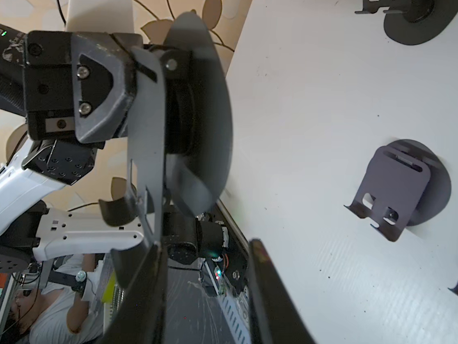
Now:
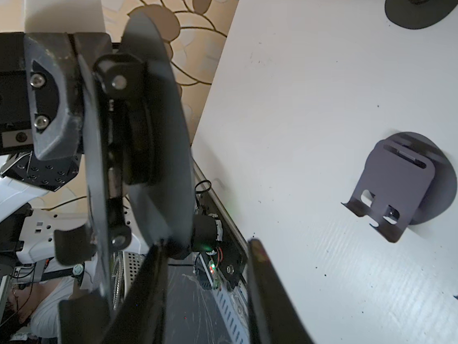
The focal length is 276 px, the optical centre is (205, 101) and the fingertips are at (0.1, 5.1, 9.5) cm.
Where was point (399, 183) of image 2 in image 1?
[397, 187]
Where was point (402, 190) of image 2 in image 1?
[400, 192]
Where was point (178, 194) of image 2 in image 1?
[217, 167]
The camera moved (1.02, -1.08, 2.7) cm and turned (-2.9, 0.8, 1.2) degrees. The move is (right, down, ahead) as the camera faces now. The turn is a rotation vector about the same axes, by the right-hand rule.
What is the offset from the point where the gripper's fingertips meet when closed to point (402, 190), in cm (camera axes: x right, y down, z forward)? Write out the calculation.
In image 1: (400, 192)
Lens distortion: small
Corrected for the turn = (400, 192) rotated by (2.9, -0.8, -1.2) degrees = (393, 172)
Disparity in y = 172 − 190 = -18 px
Pixels from centre = 172 − 101 = 71 px
Depth = (focal length × move down − pixels from centre × move ahead) / disparity = (276 × (-1.08) − 71 × 2.7) / (-18) = (-298.08 − 191.7) / (-18) = -489.78 / (-18) = 27.2 cm
Right of the camera ≈ 19.4 cm
Down from the camera ≈ 8.2 cm
Offset = (right, down, depth) − fingertips = (19.4, 8.2, 27.2) − (0.1, 5.1, 9.5) = (19.3, 3.1, 17.7) cm
Between the fingers? no
